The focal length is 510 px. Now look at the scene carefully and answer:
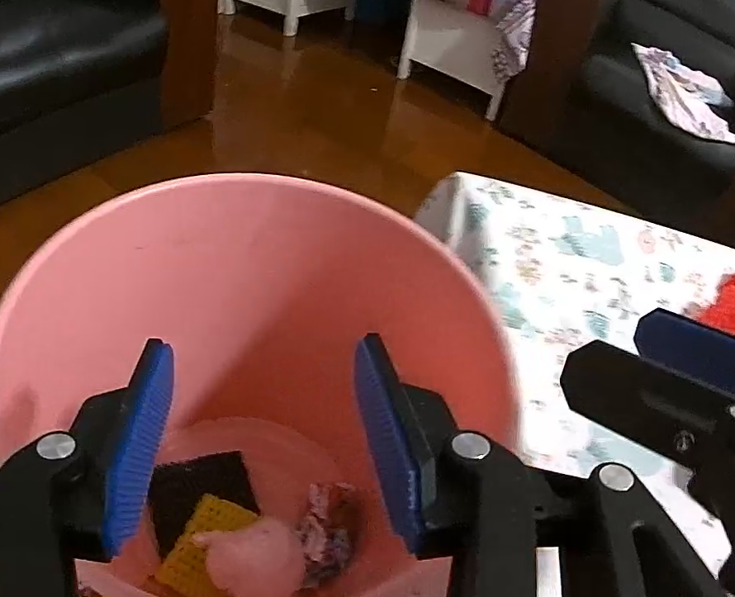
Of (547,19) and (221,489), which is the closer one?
(221,489)

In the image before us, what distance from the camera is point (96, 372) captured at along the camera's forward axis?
0.24 metres

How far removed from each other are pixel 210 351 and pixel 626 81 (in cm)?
134.0

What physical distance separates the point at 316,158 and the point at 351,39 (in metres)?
0.93

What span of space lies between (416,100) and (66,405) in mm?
1557

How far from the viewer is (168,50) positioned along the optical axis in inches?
37.52

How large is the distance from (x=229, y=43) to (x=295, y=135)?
0.69 meters

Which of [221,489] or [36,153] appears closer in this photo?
[221,489]

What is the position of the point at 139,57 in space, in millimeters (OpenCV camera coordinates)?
(-463, -499, 894)

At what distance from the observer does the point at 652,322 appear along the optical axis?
0.16m

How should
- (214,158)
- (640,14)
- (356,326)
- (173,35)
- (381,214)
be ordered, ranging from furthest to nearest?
(640,14) → (214,158) → (173,35) → (356,326) → (381,214)

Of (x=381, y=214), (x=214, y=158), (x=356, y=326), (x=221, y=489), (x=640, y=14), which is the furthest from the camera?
(x=640, y=14)

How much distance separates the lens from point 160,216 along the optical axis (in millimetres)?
247

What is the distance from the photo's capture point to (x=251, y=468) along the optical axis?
1.224ft

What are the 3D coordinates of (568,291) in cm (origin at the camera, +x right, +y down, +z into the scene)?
(13.2, 0.0, 31.4)

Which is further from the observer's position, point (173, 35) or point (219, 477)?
point (173, 35)

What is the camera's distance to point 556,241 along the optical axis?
341mm

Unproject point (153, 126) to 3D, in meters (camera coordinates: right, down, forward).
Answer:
(-0.503, -0.404, 1.080)

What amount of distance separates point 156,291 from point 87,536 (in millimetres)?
223

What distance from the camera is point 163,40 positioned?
92.2 centimetres

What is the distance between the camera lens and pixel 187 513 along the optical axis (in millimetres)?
327

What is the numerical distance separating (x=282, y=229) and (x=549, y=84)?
1.31 metres

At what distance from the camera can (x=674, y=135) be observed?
3.736ft
